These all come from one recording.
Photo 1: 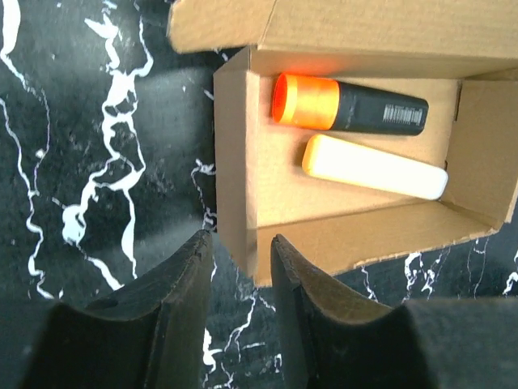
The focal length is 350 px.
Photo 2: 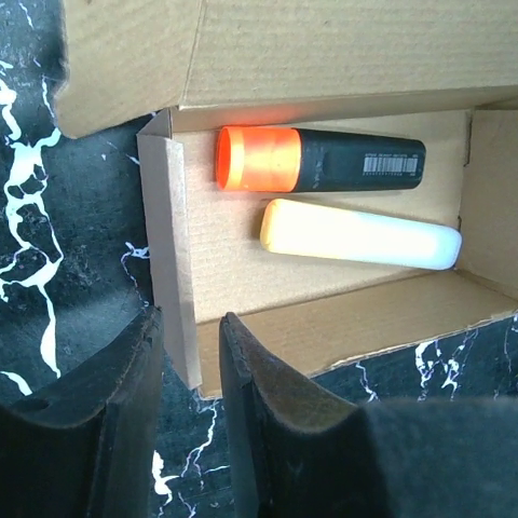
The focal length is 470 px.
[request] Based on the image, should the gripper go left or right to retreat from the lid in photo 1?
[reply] left
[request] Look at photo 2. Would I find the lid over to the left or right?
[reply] left
